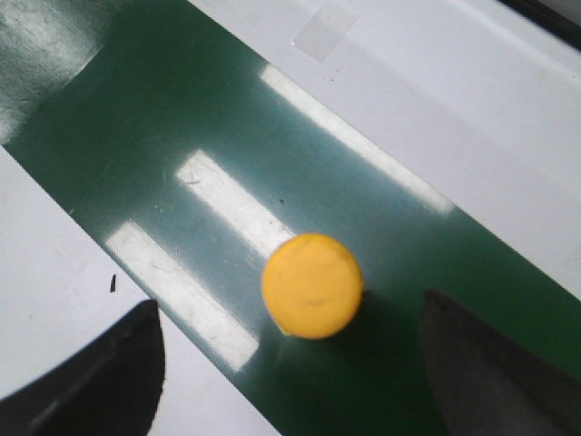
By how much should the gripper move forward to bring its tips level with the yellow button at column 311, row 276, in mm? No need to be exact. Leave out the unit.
41
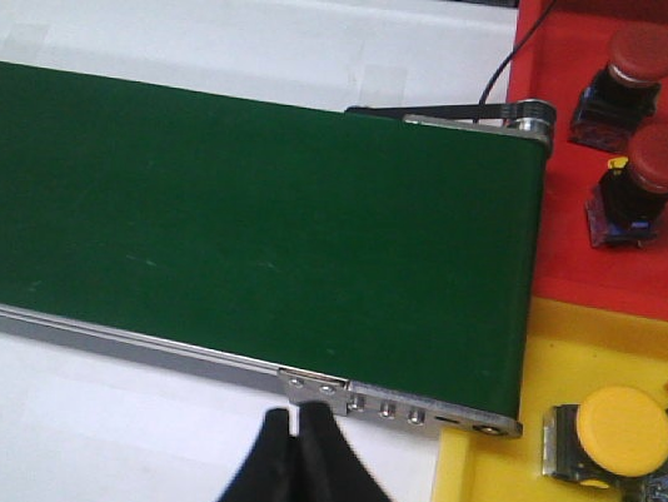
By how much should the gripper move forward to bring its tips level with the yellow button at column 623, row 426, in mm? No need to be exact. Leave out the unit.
120
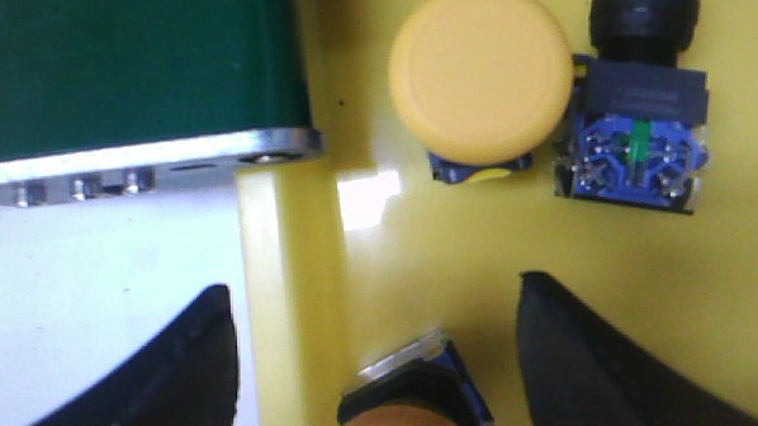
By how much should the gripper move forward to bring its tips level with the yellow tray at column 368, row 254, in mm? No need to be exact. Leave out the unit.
80
